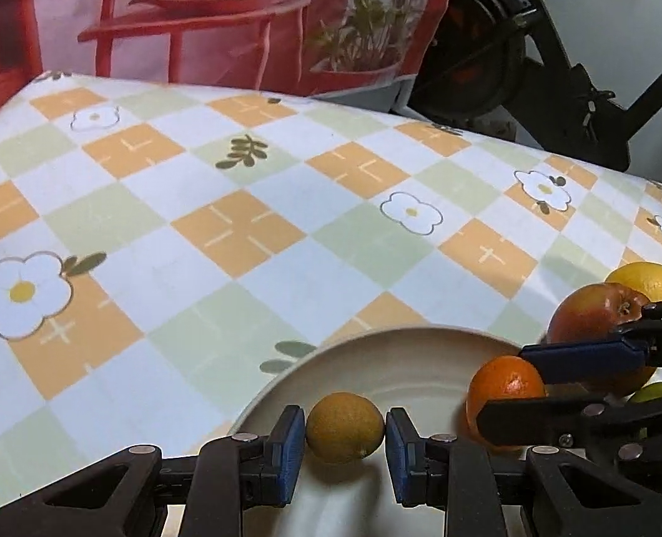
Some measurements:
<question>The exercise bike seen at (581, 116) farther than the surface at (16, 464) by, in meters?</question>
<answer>0.934</answer>
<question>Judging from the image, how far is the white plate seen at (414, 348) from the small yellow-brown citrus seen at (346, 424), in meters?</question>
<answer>0.063</answer>
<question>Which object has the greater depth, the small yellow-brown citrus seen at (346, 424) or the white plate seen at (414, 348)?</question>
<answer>white plate</answer>
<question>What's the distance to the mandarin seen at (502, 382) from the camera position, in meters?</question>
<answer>0.170</answer>
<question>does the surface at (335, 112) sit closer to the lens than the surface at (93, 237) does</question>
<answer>no</answer>
